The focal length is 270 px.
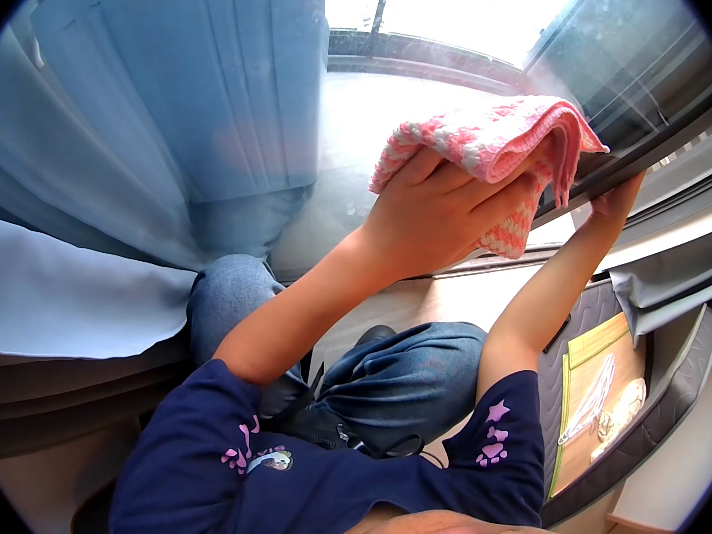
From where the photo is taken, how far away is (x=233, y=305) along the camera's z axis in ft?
0.898

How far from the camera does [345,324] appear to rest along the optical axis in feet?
2.374

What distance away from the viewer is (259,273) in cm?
30.3

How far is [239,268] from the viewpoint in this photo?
0.294 metres

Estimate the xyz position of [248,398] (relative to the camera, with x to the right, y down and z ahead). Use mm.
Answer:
(-94, 116, 208)

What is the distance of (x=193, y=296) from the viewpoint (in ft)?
0.958

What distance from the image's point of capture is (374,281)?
20.3cm

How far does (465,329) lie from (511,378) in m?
0.114

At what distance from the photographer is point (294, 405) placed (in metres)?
0.405

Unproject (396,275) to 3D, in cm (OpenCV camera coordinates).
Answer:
(3.0, 0.7, 20.2)

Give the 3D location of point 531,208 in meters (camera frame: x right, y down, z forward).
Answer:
(0.132, -0.044, 0.171)

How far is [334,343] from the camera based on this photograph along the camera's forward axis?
0.705 meters

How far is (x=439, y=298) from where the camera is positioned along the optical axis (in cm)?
76.5

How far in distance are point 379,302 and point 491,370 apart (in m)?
0.481
